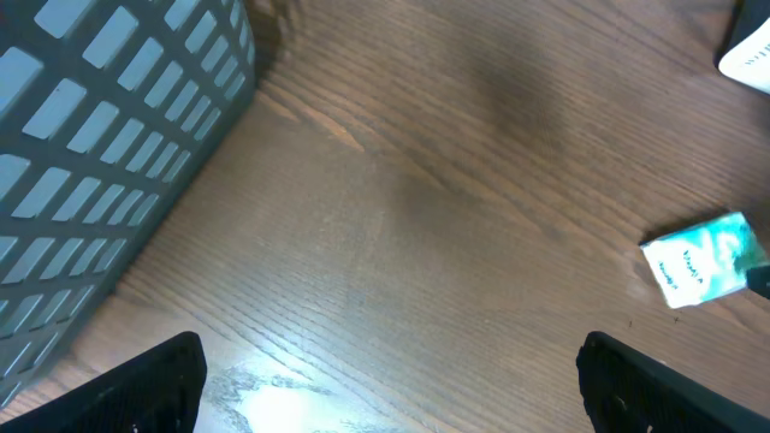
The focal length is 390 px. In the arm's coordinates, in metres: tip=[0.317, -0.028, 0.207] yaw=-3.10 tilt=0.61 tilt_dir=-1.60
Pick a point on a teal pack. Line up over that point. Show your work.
Teal pack: pixel (702, 257)
Spot straight below the gripper: (370, 302)
Offset right in the picture ~ 0.256 m
Offset up in the picture ~ 0.036 m
Picture right, in the arm's axes = (cos(yaw), sin(yaw)) = (cos(-3.10), sin(-3.10)) = (-0.999, -0.042)
Picture up, in the arm's axes = (-sin(yaw), cos(yaw)) = (0.042, -0.999)
Move = offset right * picture right + offset up * picture up = 0.256 * (-0.999, -0.042) + 0.036 * (0.042, -0.999) = (-0.254, -0.047) m
New position = tip + move = (0.317, -0.028) + (-0.254, -0.047) = (0.063, -0.075) m
Distance to move = sqrt((-0.254)**2 + (-0.047)**2) = 0.258 m
Lined up already (within 0.02 m)? 0.258 >= 0.02, so no
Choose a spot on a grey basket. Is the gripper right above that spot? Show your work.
Grey basket: pixel (126, 71)
Spot straight below the gripper: (370, 302)
Offset right in the picture ~ -0.116 m
Offset up in the picture ~ 0.110 m
Picture right, in the arm's axes = (cos(yaw), sin(yaw)) = (cos(-3.10), sin(-3.10)) = (-0.999, -0.042)
Picture up, in the arm's axes = (-sin(yaw), cos(yaw)) = (0.042, -0.999)
Move = offset right * picture right + offset up * picture up = -0.116 * (-0.999, -0.042) + 0.110 * (0.042, -0.999) = (0.121, -0.105) m
New position = tip + move = (0.317, -0.028) + (0.121, -0.105) = (0.438, -0.133) m
Distance to move = sqrt(0.121**2 + (-0.105)**2) = 0.160 m
Lined up (within 0.02 m)? 0.160 >= 0.02, so no
